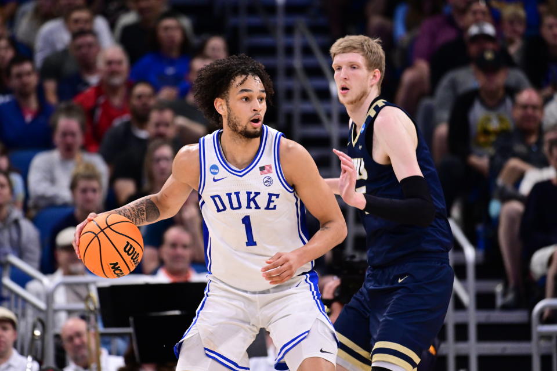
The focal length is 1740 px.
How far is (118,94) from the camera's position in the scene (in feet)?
65.9

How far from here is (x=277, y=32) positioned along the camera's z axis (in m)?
24.2

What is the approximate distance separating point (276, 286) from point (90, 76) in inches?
494

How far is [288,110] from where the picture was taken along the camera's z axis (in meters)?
23.3

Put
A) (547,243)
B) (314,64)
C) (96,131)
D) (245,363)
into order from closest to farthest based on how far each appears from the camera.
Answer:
1. (245,363)
2. (547,243)
3. (96,131)
4. (314,64)

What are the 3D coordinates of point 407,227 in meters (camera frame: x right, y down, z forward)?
(0.66, 0.22, 8.98)

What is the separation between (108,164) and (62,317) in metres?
3.91

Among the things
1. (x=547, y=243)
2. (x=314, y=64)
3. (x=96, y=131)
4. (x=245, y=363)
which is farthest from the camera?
(x=314, y=64)

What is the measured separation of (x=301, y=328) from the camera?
865cm

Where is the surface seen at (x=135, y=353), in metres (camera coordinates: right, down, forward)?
(-1.07, 1.26, 13.07)

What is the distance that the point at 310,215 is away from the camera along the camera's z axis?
56.1 ft

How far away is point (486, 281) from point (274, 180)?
9242mm

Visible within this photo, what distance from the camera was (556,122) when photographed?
18984 millimetres

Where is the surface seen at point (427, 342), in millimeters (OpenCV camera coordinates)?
(753, 792, 8766)

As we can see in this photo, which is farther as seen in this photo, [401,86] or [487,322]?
[401,86]

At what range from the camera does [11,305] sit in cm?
1489

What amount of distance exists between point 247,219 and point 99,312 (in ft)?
16.9

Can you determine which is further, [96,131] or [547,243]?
[96,131]

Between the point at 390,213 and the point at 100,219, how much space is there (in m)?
1.66

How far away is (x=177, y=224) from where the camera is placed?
1730 cm

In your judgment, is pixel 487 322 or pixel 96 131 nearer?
pixel 487 322

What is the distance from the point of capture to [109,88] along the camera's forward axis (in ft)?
65.6

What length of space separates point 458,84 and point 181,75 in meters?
3.73
